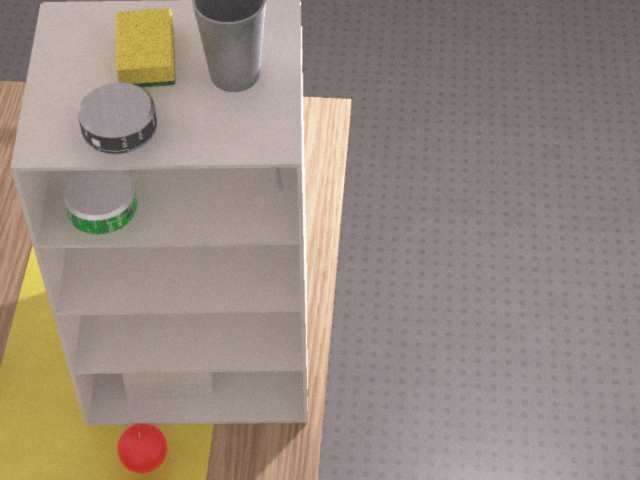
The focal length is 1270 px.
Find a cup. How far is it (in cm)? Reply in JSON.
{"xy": [231, 40], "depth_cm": 139.7}
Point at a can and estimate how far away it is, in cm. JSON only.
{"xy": [100, 201], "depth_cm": 150.3}
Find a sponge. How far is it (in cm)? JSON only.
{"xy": [145, 48], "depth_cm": 147.1}
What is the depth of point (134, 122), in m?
1.394
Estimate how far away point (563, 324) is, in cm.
281.9
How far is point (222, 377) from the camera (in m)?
1.875
